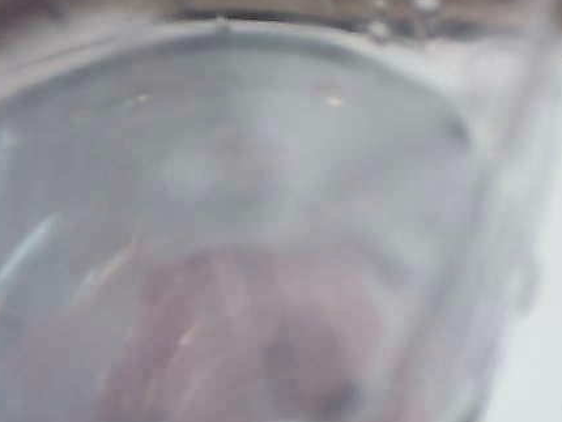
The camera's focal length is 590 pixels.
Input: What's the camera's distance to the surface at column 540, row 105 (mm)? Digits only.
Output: 357
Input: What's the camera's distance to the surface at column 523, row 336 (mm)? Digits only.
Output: 214
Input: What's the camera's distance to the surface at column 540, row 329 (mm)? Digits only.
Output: 216
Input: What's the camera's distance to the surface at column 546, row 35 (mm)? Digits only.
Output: 432
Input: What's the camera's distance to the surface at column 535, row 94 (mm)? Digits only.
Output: 367
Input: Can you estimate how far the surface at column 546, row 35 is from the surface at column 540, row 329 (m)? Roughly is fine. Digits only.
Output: 0.30
